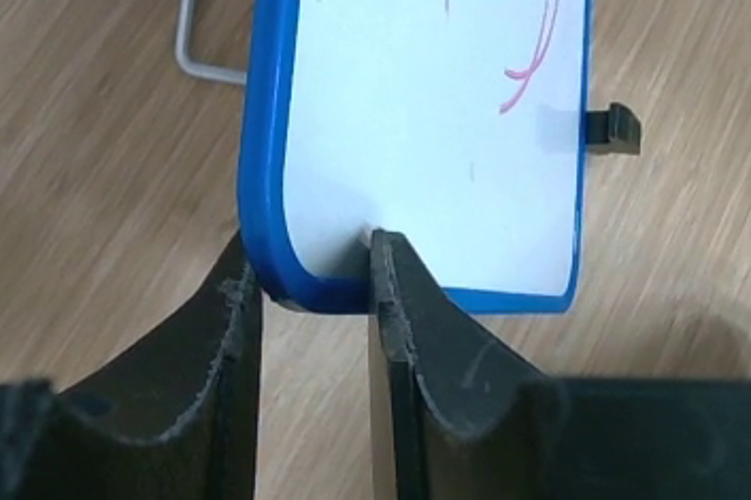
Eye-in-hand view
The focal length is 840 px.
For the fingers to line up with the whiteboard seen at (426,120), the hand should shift 2.2 cm right.
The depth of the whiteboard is 17.6 cm.
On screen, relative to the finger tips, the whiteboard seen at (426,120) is higher.
